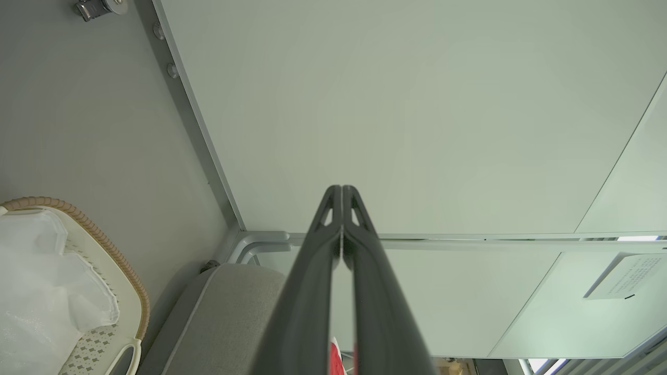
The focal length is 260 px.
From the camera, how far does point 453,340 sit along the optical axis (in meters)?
1.179

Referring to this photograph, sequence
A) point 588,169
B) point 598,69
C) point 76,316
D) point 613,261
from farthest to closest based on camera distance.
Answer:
1. point 613,261
2. point 588,169
3. point 598,69
4. point 76,316

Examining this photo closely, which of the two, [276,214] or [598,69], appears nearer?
[598,69]

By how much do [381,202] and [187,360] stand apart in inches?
23.85

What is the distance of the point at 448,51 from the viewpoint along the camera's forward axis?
52.5cm

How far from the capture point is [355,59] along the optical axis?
0.558 meters

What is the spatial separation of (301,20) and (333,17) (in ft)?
0.215

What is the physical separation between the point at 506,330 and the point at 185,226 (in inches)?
52.88

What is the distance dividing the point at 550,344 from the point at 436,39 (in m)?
1.465

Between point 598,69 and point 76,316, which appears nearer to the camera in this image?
point 76,316

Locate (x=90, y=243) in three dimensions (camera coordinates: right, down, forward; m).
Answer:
(-0.333, 0.087, 0.335)

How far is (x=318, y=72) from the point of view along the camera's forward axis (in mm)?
583

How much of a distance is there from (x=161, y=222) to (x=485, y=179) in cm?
84.9

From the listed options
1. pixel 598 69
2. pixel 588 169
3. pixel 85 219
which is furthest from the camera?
pixel 588 169

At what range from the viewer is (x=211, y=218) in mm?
835

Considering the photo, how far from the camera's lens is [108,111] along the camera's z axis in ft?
1.604

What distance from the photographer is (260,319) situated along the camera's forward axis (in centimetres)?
57.3

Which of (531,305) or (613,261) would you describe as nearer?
(613,261)

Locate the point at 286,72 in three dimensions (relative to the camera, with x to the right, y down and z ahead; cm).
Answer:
(-10.9, -24.9, 58.8)

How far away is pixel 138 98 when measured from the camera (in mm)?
558

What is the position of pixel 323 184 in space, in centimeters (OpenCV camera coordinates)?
(-3.0, 1.3, 76.0)

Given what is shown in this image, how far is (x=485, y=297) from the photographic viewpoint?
96.3 cm

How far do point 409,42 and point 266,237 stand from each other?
0.747 metres
